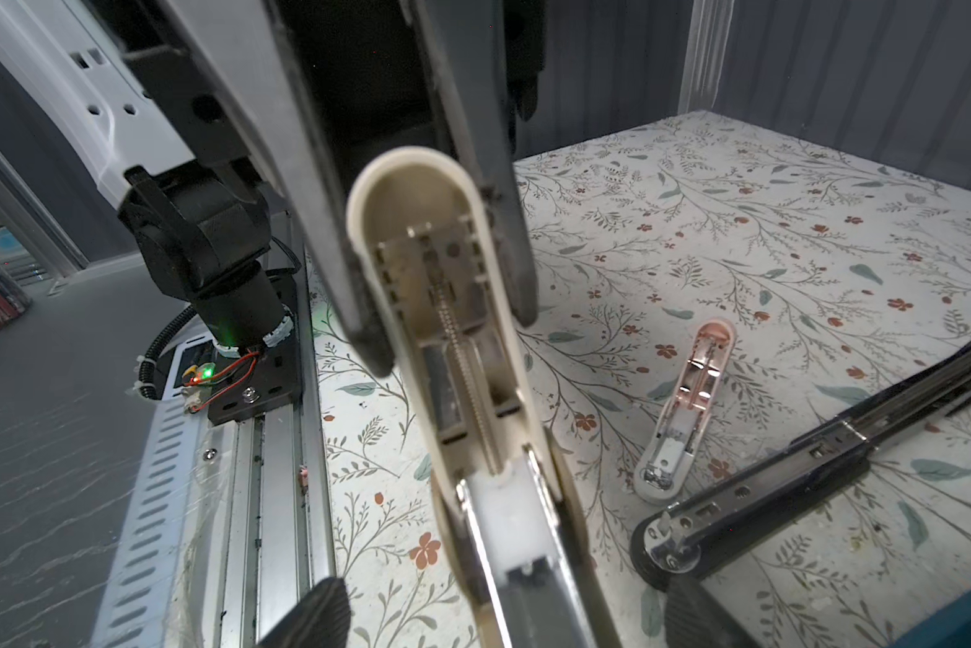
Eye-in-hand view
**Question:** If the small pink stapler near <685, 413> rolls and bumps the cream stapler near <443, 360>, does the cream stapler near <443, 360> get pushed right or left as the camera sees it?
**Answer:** left

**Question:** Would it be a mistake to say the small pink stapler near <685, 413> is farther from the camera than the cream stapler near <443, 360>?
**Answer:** no

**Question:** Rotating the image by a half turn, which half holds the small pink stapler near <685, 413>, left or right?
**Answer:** left

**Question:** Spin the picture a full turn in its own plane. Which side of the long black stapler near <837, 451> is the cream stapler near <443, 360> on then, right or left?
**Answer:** left

